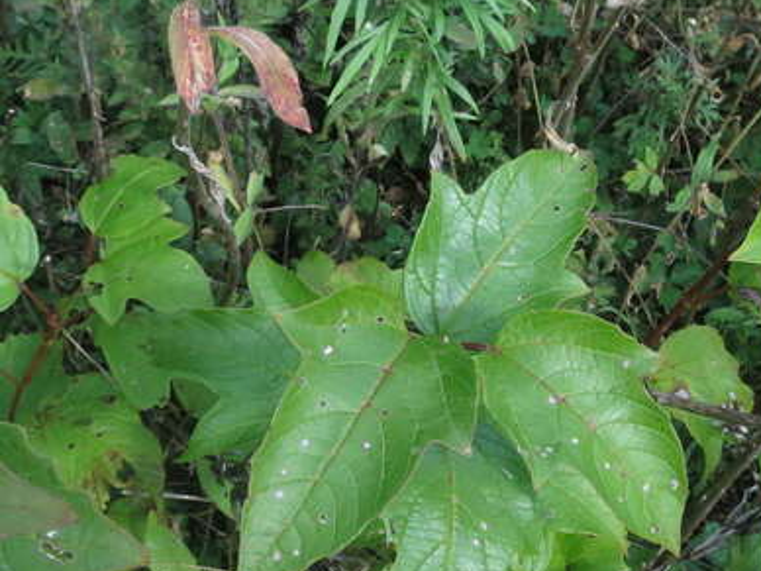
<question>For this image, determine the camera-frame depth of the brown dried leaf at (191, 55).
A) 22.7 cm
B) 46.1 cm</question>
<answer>B</answer>
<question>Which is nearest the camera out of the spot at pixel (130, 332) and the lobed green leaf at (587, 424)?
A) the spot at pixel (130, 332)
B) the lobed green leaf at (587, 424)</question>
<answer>B</answer>
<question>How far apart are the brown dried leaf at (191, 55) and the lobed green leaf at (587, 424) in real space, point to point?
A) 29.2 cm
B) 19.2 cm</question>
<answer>B</answer>
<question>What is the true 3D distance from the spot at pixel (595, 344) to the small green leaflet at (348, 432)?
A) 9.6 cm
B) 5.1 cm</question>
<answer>A</answer>
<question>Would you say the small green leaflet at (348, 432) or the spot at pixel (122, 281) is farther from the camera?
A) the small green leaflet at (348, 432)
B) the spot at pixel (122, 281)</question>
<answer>B</answer>
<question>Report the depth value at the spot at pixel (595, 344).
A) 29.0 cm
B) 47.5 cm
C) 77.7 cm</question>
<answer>B</answer>
